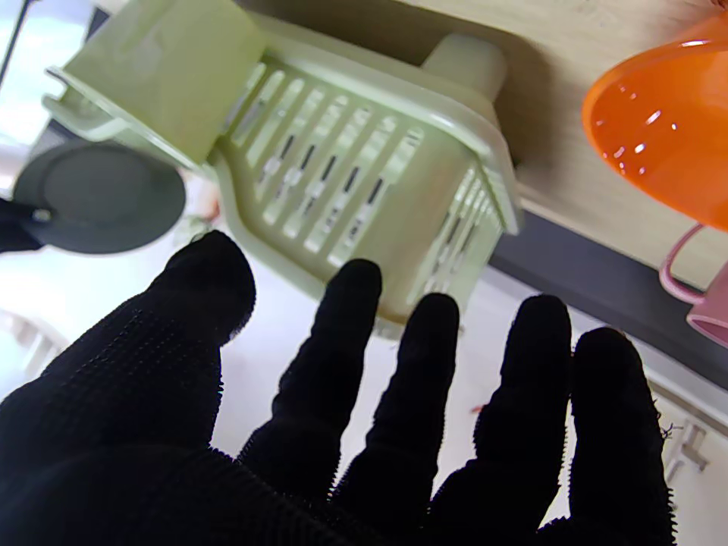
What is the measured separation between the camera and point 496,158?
26.2cm

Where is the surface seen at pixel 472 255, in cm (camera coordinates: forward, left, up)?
(38.3, -10.0, 1.6)

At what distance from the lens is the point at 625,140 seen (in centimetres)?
19.8

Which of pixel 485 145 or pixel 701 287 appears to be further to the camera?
pixel 701 287

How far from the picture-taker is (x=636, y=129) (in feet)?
0.635

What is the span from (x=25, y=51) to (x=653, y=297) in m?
1.830

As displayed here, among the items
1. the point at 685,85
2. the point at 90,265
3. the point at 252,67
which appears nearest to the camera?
the point at 685,85

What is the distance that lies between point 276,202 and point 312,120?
0.062 m

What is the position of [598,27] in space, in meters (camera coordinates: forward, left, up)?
(0.202, -0.115, 0.120)

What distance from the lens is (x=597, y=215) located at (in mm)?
452

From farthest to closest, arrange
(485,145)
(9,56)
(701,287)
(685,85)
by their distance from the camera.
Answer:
(9,56)
(701,287)
(485,145)
(685,85)

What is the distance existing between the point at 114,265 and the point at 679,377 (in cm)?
107.9

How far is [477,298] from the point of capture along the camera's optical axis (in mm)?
650

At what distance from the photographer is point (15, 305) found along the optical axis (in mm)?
1031

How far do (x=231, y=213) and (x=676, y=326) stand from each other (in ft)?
1.805

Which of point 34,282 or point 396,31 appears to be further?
point 34,282

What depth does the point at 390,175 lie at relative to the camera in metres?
0.260

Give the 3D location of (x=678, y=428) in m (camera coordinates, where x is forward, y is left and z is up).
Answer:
(0.497, -0.386, -0.191)

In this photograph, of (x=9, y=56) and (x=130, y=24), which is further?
(x=9, y=56)

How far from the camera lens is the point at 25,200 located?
1.639ft

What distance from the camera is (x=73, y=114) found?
0.386 m

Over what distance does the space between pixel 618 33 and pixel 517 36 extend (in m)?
0.059

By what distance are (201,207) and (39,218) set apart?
1.439 feet
